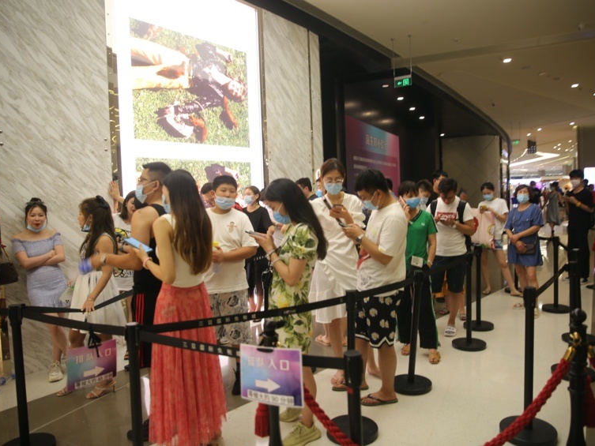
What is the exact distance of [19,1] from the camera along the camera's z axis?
4070 millimetres

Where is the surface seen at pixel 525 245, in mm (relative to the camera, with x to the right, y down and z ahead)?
(2705, 262, 5396)

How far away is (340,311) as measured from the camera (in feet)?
11.2

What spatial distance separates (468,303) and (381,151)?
7.55m

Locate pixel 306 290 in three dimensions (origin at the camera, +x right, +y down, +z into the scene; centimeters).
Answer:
(6, 39, 264)

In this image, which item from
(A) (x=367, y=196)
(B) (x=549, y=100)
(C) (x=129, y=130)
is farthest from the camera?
(B) (x=549, y=100)

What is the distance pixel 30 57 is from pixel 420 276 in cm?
386

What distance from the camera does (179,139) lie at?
5374 mm

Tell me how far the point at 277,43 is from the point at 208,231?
515 cm

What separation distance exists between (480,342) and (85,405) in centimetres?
347

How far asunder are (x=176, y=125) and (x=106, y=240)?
2.30 m

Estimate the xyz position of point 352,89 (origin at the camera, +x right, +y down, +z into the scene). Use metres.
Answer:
(1.16, -2.79, 9.58)

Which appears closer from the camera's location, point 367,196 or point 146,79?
point 367,196

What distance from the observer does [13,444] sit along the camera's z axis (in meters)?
2.82

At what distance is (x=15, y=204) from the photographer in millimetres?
4063

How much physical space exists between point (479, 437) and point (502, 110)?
15210mm

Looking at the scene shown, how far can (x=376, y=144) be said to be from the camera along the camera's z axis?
36.0 ft

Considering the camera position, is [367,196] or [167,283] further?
[367,196]

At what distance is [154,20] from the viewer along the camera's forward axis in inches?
203

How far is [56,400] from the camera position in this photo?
3.52 metres

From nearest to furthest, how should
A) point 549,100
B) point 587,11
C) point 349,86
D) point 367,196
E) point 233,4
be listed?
point 367,196, point 233,4, point 587,11, point 349,86, point 549,100

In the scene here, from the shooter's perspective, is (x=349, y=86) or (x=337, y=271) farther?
(x=349, y=86)

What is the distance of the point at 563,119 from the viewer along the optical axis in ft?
58.2
